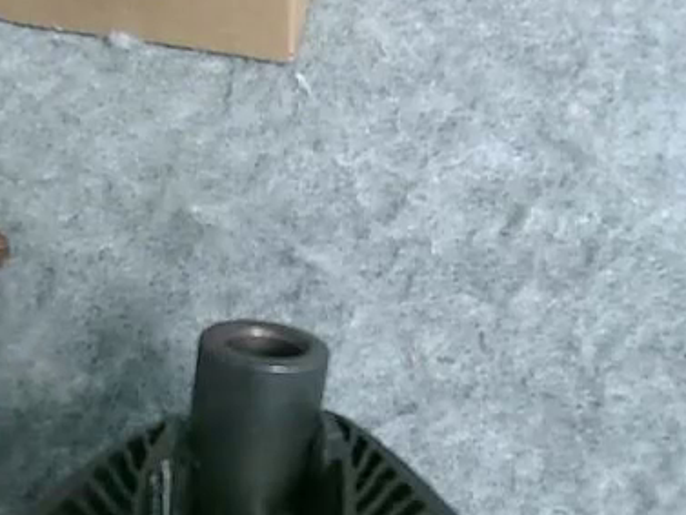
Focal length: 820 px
What's the length of the vector from point 566,312 to the upright black sleeve at 255,381? (Unit: metres)
About 0.100 meters
Depth estimate for the upright black sleeve at 255,381, please. (Unit: metres)
About 0.111 meters
Find the distance between point 515,202 and the camera. (Unit: metres)
About 0.203 meters
What is the true 3D distance from point 157,259 to point 410,441? (Unit: metres)
About 0.071 meters
Depth of point 157,259 from the viewer? (Unit: metres)
About 0.190 meters
Estimate depth: point 646,481. (Unit: metres)
About 0.170 meters
does point 410,441 sit closer to the lens than point 368,457 does
(yes/no)
No
Is point 139,415 more distant from the camera than 0.09 meters? (yes/no)
Yes
